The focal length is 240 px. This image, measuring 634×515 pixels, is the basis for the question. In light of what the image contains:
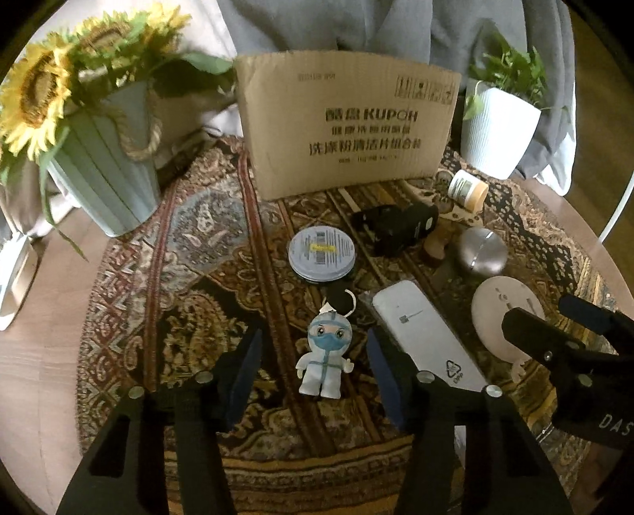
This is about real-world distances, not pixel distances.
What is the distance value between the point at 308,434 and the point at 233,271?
0.131m

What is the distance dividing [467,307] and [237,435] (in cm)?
18.4

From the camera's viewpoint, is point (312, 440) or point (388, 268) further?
point (388, 268)

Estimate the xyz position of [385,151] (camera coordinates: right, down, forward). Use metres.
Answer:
(0.075, -0.124, 0.229)

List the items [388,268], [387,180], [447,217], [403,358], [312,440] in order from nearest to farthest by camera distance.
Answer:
[403,358], [312,440], [388,268], [447,217], [387,180]

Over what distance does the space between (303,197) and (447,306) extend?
0.175 m

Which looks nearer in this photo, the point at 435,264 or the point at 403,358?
the point at 403,358

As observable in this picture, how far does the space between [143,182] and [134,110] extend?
8.6 cm

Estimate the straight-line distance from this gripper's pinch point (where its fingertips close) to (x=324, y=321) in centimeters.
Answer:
0.9

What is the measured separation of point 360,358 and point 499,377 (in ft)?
0.350

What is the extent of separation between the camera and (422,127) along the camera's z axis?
0.212m

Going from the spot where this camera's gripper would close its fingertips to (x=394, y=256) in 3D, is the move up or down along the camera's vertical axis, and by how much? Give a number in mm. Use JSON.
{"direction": "up", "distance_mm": 45}

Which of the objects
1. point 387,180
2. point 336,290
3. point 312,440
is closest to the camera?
point 312,440

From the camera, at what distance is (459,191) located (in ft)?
0.749

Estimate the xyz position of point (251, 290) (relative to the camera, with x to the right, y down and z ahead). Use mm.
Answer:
(-46, 16, 175)

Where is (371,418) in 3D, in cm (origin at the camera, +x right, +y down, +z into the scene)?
(3.3, 8.6, 11.8)

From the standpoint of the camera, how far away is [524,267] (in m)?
0.186

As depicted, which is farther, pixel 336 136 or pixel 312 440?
pixel 336 136

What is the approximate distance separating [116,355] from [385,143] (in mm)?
314

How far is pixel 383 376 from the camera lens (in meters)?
0.086

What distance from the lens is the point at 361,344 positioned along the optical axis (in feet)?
0.487

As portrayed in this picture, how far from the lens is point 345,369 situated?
5.08 inches

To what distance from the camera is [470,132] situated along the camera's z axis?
0.293 m

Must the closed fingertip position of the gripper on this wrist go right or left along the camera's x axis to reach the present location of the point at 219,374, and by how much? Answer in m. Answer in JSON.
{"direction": "left", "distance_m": 0.034}

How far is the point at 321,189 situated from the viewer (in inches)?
9.80

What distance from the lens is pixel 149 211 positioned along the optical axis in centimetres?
23.7

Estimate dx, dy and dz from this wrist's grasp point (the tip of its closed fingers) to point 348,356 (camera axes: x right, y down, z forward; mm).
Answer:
(21, 20, 13)
